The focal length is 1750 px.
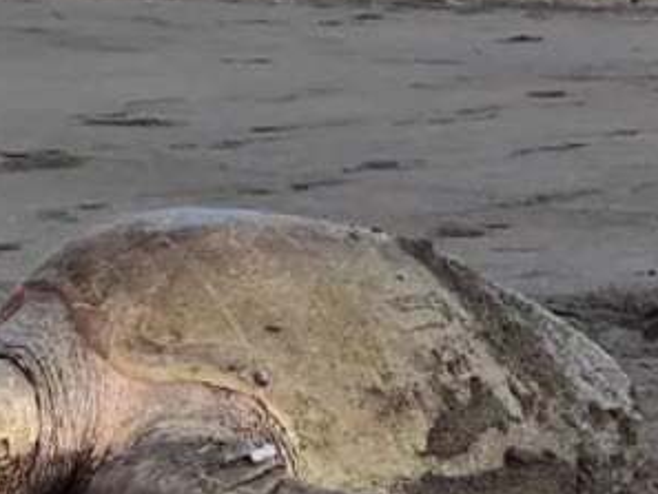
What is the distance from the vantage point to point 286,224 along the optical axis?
2.75 metres

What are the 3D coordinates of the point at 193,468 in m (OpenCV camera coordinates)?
(-0.18, 0.30, 2.34)

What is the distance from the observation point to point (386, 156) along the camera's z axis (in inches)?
266

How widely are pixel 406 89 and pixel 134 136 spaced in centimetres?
218

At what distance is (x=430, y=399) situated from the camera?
2.60 metres

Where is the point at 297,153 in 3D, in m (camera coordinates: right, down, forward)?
(-0.12, -0.36, 6.74)

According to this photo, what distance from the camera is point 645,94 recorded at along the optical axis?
8942 millimetres

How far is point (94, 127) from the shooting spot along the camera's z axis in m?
7.24

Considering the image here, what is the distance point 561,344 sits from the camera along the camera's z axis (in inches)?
114

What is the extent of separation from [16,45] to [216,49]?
1162 mm

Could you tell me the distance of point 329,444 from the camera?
2521mm

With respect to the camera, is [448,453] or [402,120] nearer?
[448,453]

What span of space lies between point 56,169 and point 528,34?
641 centimetres

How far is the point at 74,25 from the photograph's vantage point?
11289mm

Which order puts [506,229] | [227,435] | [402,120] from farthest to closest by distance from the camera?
[402,120] → [506,229] → [227,435]

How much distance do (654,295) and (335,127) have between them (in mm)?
3360

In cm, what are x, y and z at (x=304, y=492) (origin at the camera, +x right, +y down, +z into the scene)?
(-3, 34, 239)

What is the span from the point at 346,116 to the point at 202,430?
548cm

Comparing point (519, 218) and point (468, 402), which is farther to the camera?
point (519, 218)

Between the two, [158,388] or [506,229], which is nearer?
[158,388]

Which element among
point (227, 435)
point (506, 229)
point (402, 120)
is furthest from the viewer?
point (402, 120)

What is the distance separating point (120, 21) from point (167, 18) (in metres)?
0.40

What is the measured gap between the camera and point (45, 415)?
2394 mm
